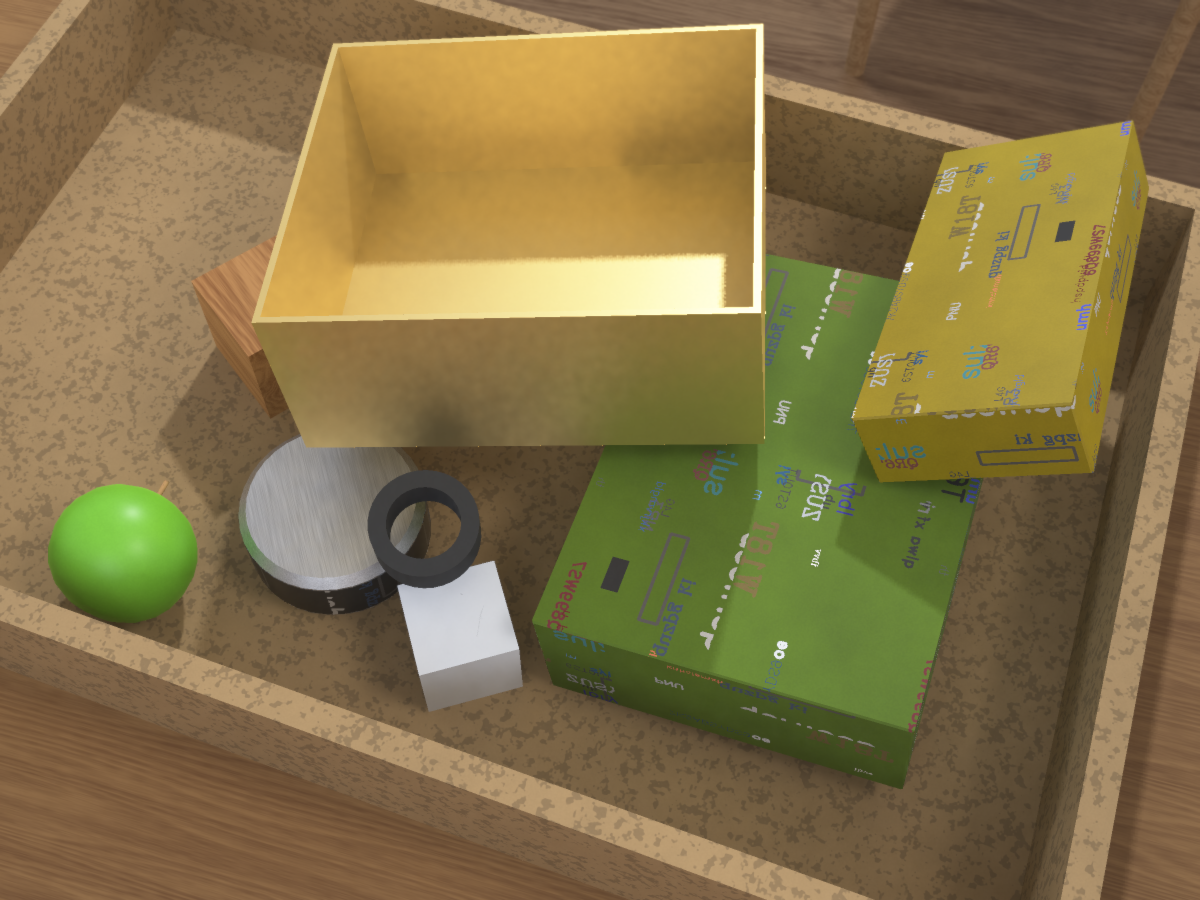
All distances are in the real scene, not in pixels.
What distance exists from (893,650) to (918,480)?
0.075m

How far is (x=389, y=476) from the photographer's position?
0.660 meters

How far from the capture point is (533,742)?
2.076 ft

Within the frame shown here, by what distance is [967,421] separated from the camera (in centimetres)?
56.5

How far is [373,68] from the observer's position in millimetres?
682

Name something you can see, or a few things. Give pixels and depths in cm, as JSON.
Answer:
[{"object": "box", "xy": [1008, 311], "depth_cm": 59.4}]

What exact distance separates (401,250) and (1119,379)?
36.8cm

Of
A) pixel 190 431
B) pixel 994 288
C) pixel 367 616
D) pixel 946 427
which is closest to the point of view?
pixel 946 427

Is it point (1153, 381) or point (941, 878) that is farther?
point (1153, 381)

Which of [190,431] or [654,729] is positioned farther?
[190,431]

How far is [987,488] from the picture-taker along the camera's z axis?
70.0 cm

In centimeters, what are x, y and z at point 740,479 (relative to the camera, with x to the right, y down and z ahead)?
(6.0, 1.3, 61.9)

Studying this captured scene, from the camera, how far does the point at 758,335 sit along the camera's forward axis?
0.554 meters

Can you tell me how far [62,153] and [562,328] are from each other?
37.4 centimetres

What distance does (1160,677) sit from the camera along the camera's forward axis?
2.146ft

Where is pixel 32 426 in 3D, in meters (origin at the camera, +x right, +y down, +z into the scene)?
(-0.281, -0.012, 0.713)

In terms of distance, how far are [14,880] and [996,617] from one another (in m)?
0.445

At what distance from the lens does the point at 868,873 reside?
60.5 centimetres
